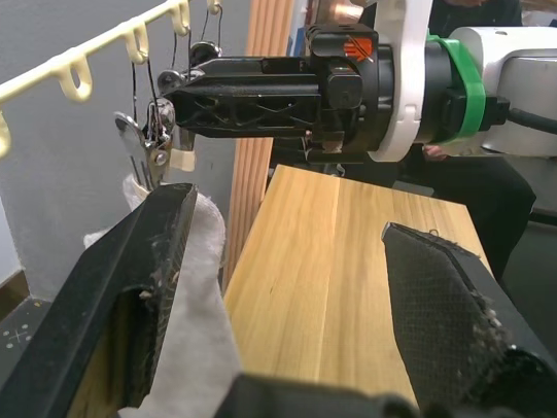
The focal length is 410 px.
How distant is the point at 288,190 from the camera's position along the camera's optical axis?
636 millimetres

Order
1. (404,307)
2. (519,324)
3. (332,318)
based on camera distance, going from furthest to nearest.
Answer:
(332,318) → (404,307) → (519,324)

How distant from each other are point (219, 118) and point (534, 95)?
0.131 meters

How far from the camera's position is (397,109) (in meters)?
0.166

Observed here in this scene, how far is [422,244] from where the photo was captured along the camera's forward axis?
3.44 inches

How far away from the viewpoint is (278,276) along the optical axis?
47.3 cm

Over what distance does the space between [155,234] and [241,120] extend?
0.096 metres

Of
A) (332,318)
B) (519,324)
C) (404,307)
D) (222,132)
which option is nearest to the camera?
(519,324)

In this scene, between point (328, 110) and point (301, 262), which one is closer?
point (328, 110)

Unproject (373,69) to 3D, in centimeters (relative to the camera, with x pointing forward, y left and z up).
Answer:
(16.1, -3.8, 5.6)

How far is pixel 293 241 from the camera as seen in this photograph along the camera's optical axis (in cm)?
53.1

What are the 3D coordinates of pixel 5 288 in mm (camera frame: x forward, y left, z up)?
(888, 617, -181)

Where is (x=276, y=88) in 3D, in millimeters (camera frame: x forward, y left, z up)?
(155, 1, 47)

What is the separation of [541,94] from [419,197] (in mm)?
448

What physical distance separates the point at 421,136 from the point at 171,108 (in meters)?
0.108

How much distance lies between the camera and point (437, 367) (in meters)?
0.075

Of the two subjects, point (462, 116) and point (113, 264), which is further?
point (462, 116)

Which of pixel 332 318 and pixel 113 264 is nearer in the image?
pixel 113 264

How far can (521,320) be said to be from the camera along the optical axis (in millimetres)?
65

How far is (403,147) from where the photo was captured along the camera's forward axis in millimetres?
178

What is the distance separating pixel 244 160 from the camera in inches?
20.68

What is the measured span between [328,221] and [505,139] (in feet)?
1.262

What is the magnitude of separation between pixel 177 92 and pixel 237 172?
1.265 feet
